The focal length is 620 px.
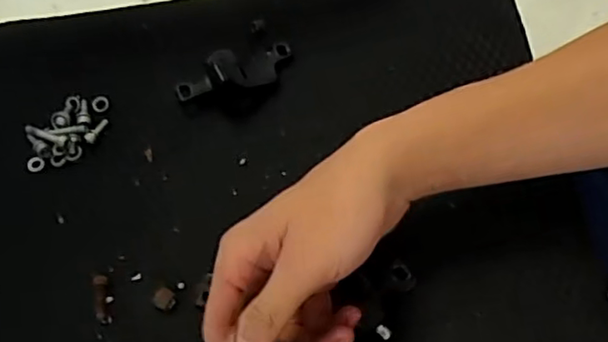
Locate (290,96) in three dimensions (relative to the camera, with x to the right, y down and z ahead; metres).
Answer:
(-0.010, -0.053, 0.435)

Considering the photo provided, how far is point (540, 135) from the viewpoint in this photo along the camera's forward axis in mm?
305

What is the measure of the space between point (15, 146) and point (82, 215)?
78 millimetres

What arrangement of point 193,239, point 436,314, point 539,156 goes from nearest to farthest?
point 539,156 < point 436,314 < point 193,239

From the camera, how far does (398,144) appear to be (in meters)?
0.30

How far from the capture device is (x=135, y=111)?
0.44 metres

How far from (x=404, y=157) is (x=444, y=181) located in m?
0.03

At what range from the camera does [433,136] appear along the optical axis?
0.988 feet

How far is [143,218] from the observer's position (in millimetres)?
407

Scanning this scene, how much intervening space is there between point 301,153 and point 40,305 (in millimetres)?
193

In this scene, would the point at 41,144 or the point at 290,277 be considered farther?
the point at 41,144

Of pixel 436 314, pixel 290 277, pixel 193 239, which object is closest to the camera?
pixel 290 277

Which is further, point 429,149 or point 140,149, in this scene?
point 140,149

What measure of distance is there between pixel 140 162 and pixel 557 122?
266 mm

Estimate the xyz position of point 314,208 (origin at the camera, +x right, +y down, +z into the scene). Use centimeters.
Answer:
(0.5, 1.7, 28.1)

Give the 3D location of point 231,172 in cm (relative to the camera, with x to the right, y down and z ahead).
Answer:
(-4.8, 0.1, 41.4)

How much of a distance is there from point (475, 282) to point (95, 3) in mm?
969

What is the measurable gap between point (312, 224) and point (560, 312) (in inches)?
6.65

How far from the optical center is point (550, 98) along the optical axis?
0.30 metres

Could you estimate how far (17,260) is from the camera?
1.321 feet

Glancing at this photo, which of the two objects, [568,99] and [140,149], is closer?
[568,99]

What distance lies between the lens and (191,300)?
380 mm

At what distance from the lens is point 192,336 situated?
1.221 feet
